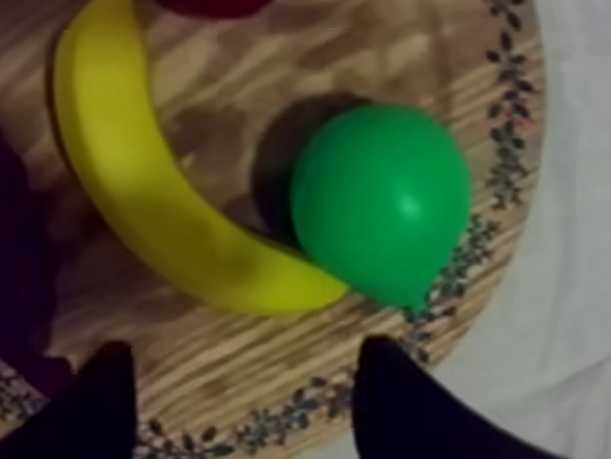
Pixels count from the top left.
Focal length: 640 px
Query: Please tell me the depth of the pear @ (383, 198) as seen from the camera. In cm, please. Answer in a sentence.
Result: From where the picture was taken, the pear @ (383, 198) is about 21.3 cm away.
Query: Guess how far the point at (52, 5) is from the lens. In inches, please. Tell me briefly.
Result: The depth of the point at (52, 5) is 8.6 in.
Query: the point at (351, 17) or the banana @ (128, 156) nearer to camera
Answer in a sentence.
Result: Comparing the point at (351, 17) with the banana @ (128, 156), the nearer to the camera is the banana @ (128, 156).
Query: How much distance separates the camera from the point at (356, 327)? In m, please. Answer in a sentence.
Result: The point at (356, 327) has a depth from the camera of 0.283 m.
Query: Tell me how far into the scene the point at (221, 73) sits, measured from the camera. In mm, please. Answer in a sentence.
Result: The distance between the lens and the point at (221, 73) is 246 mm.
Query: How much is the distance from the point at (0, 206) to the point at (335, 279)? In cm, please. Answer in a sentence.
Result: The 3D distance between the point at (0, 206) and the point at (335, 279) comes to 13.0 cm.
